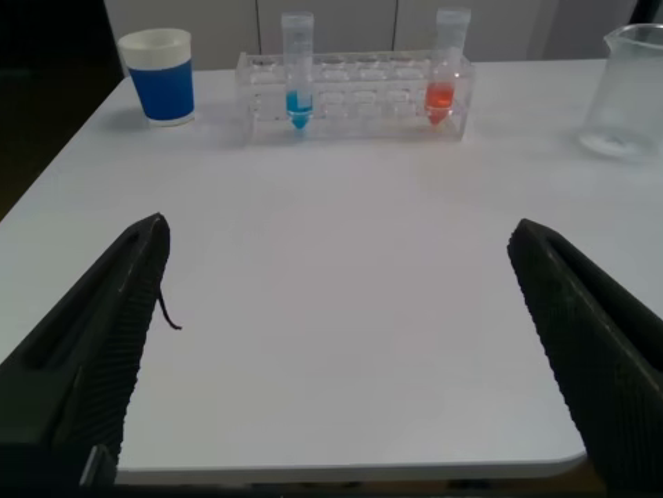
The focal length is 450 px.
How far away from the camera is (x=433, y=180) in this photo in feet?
1.403

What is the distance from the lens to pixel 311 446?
0.229 metres

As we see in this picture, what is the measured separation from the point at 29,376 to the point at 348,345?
225mm

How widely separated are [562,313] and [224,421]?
7.73 inches

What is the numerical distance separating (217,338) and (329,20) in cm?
123.1

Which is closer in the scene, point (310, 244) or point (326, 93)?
point (310, 244)

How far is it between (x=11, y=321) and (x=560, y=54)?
1456mm

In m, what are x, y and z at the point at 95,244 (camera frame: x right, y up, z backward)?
(-0.192, 0.004, -0.349)

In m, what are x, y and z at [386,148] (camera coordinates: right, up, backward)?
(0.056, 0.104, -0.471)

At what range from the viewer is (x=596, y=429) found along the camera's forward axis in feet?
0.262

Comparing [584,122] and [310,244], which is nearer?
[310,244]

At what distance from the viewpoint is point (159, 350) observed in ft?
0.890

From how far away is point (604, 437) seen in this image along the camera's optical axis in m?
0.078

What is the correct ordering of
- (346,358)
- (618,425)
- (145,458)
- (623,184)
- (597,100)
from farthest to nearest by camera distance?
(597,100)
(623,184)
(346,358)
(145,458)
(618,425)

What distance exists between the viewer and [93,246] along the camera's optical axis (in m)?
0.346

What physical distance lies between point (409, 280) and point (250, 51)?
1.185 metres

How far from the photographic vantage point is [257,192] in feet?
1.335

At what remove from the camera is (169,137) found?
0.489m

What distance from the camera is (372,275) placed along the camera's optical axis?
1.072ft

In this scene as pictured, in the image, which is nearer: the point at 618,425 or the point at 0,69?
the point at 618,425

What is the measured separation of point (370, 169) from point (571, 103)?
302mm

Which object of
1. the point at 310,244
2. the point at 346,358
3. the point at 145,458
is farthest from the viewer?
the point at 310,244

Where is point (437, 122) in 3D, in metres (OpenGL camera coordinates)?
(0.112, 0.135, -0.484)
